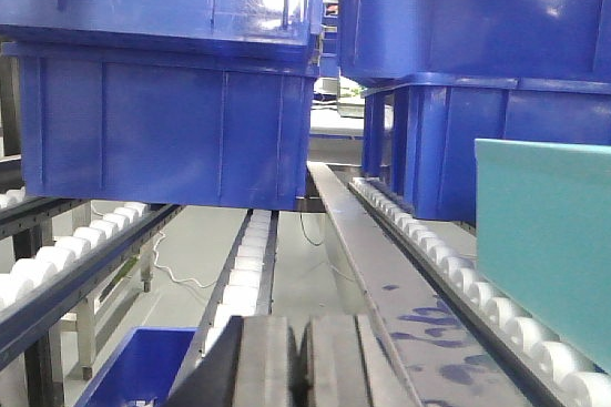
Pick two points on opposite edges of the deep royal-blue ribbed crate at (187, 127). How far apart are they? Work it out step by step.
True size ≈ 31.8 cm
Edge pixels: (23, 118), (307, 135)
Apparent size = √((307 - 23)² + (135 - 118)²) = 285 px
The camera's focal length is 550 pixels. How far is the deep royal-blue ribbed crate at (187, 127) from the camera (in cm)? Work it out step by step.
Distance from the camera = focal length · true size / apparent size = 550 · 31.8 / 285 = 61.4 cm
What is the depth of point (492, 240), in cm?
39.3
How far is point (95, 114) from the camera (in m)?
0.625
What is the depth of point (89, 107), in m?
0.623
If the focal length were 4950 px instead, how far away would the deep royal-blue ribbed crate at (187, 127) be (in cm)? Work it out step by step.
Distance from the camera = focal length · true size / apparent size = 4950 · 31.8 / 285 = 552.3 cm
